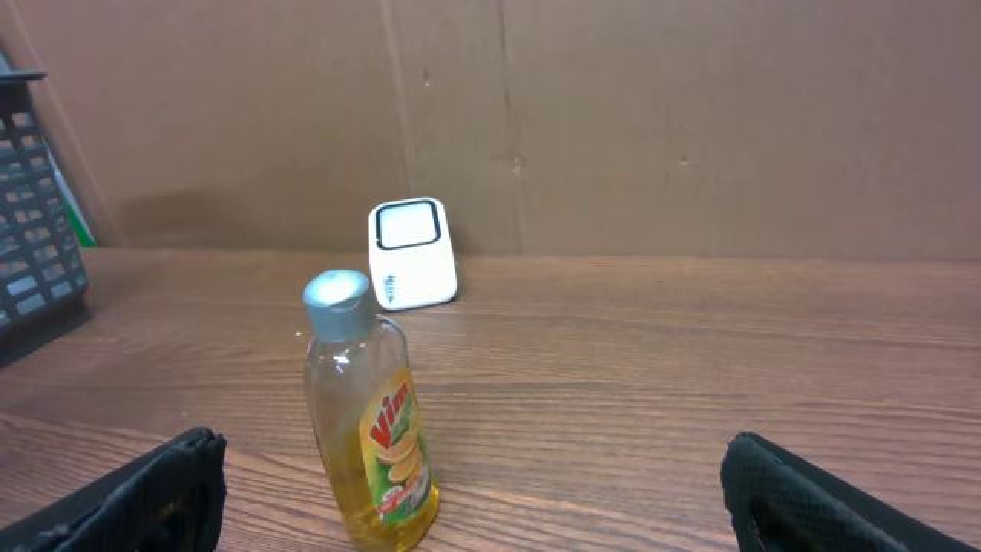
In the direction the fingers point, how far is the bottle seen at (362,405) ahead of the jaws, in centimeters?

approximately 11.9 cm

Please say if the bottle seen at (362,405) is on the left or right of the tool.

left

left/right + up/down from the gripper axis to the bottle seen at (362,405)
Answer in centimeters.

6.0 cm to the left; 8.6 cm down

